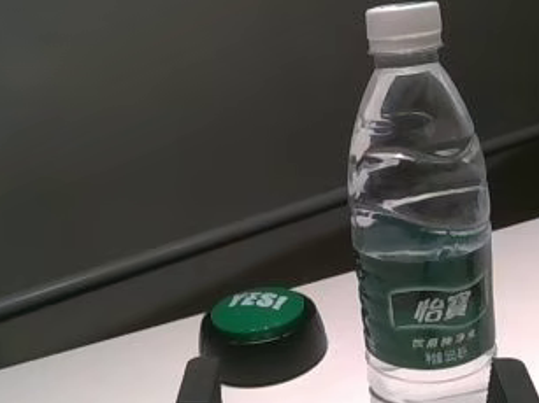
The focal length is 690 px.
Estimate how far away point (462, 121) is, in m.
0.298
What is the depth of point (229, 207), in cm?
101.1
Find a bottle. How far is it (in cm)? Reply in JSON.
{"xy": [416, 162], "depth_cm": 28.9}
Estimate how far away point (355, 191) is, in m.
0.307
